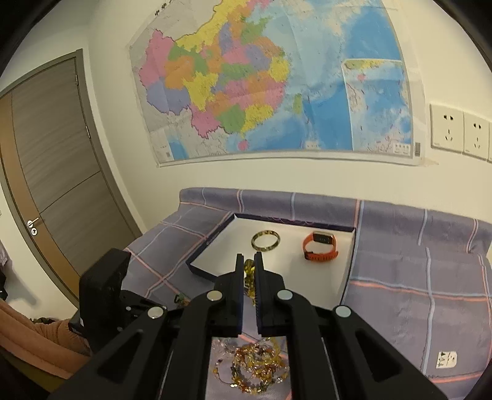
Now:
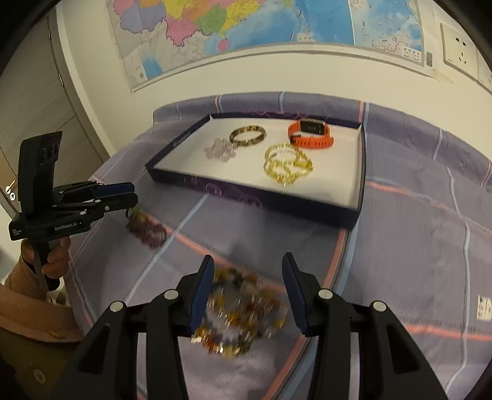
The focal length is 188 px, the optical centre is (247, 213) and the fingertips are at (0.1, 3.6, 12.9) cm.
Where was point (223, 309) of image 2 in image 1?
[251, 368]
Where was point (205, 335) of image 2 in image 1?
[239, 383]
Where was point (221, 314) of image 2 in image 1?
[250, 370]
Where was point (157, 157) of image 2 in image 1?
[194, 255]
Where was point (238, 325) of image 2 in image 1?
[260, 376]
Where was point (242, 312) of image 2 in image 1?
[263, 369]
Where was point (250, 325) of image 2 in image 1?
[267, 376]
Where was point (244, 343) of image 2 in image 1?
[264, 386]
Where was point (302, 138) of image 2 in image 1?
[313, 254]
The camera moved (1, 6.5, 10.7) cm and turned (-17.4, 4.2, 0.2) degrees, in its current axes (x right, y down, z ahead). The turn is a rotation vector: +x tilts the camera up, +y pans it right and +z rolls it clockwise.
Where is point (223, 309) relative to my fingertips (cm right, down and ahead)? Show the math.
Same point in image 1: (251, 368)
Lens distortion: too large to triangulate
Depth ≈ 13.6 cm
Right of the camera ≈ -1.9 cm
Down from the camera ≈ 7.7 cm
From the fingertips = (right, down, depth) − fingertips = (-1.9, 7.7, 13.6) − (0.1, 3.6, 12.9) = (-2.0, 4.1, 0.7) cm
Between the fingers? no
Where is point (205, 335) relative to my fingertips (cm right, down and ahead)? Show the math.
Same point in image 1: (239, 383)
Lens distortion: too large to triangulate
Depth ≈ 12.3 cm
Right of the camera ≈ -3.3 cm
Down from the camera ≈ 9.6 cm
From the fingertips = (right, down, depth) − fingertips = (-3.3, 9.6, 12.3) − (0.1, 3.6, 12.9) = (-3.4, 6.0, -0.6) cm
Between the fingers? no
